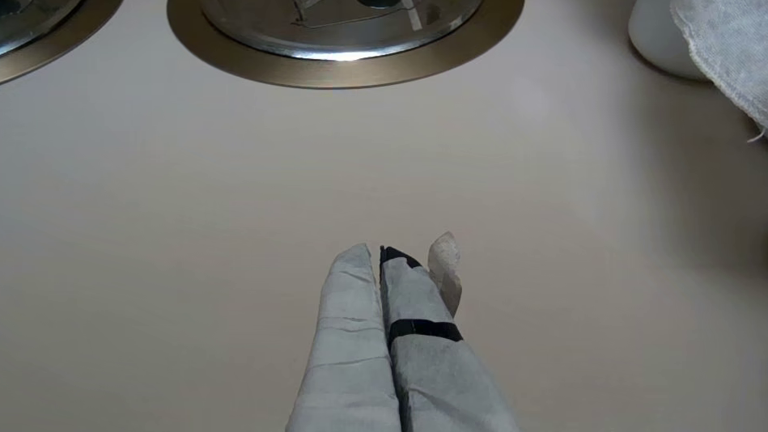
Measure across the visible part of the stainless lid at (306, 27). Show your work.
Actual span ≈ 19.4 cm
Edge pixels: (216, 27), (458, 27)
Span in pixels = 458 - 216 = 242 px
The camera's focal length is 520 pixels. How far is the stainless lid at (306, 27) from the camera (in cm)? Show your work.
Depth = focal length * actual span / span in pixels = 520 * 19.4 / 242 = 41.7 cm
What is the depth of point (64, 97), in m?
0.387
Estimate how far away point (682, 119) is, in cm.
34.4
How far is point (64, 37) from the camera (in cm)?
43.2
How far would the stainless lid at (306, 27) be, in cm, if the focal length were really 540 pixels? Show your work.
Depth = focal length * actual span / span in pixels = 540 * 19.4 / 242 = 43.3 cm
